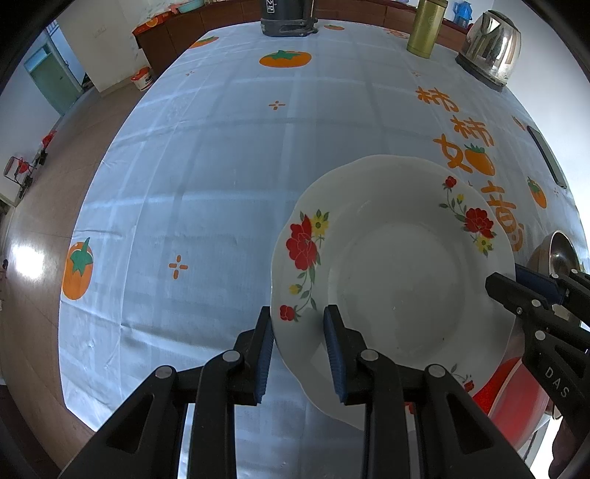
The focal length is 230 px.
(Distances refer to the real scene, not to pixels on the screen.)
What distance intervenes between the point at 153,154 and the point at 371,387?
31.5 cm

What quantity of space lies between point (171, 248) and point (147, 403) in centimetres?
16.2

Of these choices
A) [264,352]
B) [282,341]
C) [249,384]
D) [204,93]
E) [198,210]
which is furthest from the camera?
[204,93]

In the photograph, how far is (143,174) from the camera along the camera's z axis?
8.55 inches

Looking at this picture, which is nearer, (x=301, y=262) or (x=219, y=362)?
(x=219, y=362)

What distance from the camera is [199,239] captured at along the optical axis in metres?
0.188

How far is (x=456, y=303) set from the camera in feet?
0.444

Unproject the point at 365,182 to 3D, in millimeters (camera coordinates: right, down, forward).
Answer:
(44, -46, 137)

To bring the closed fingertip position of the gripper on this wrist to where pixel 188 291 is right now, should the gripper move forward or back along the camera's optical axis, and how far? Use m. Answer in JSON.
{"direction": "forward", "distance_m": 0.044}

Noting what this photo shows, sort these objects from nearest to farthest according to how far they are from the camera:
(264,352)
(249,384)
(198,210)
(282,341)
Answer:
(249,384) → (264,352) → (282,341) → (198,210)

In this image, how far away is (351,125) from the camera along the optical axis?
0.726 ft

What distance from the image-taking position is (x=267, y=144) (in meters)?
0.216

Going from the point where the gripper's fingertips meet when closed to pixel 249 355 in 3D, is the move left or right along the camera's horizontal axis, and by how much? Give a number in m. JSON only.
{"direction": "left", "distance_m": 0.018}

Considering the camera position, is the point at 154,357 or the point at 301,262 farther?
the point at 154,357

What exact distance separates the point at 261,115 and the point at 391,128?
154 millimetres

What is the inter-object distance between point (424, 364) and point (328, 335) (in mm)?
85

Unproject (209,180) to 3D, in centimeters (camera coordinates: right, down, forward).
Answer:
(-8.8, -7.3, 20.6)

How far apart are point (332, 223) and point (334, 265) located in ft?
0.085

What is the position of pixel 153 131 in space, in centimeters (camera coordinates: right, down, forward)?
(-20.7, -17.6, 24.2)

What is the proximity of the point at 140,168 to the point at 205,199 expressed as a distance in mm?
127

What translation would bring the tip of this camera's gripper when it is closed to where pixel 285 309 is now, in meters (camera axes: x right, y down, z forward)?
(-0.006, -0.006, -0.016)

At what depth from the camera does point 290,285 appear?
0.393 feet

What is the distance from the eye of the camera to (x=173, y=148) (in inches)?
8.87

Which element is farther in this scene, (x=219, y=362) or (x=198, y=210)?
(x=198, y=210)

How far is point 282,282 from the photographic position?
0.386 feet

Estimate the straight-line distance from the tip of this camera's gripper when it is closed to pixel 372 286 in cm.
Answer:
5.3

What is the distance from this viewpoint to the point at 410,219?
14.8 cm
